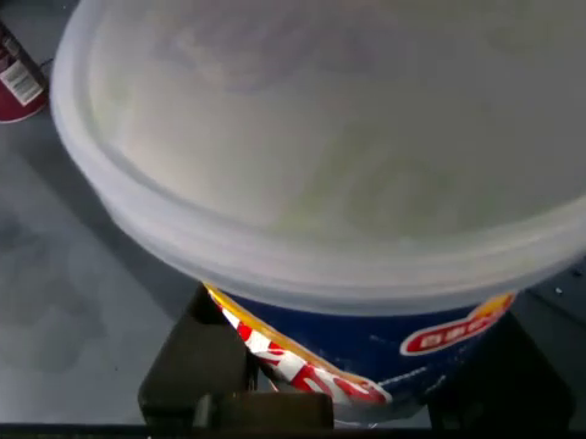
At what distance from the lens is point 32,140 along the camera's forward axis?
35.4 cm

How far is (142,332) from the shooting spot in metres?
0.238

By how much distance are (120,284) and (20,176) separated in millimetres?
154

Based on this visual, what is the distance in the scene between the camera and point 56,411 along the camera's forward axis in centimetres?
21.7

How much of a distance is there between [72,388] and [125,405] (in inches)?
1.36

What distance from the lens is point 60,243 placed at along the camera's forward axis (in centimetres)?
28.5

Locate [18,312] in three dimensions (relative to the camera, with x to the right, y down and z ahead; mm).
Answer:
(-175, 60, 257)

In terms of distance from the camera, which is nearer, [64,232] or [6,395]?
[6,395]

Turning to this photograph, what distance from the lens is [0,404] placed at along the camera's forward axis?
0.224 metres

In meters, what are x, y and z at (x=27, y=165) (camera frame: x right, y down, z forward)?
(-0.222, -0.045, 0.337)

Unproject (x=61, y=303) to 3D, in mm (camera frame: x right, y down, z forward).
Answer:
(-148, 53, 257)

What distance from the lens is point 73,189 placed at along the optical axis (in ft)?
1.030

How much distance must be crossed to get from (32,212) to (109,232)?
2.84 inches

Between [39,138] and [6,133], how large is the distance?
0.037m

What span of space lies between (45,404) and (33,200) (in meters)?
0.162

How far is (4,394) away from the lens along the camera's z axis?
0.227 meters

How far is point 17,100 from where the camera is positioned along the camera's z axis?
0.361m

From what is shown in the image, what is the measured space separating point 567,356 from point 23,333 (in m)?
0.307

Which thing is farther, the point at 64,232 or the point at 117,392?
the point at 64,232

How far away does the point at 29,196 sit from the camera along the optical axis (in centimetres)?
31.5
